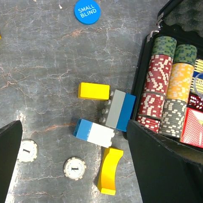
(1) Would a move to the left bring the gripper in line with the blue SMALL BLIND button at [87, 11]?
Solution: no
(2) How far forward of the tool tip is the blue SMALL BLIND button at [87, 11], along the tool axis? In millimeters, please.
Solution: 270
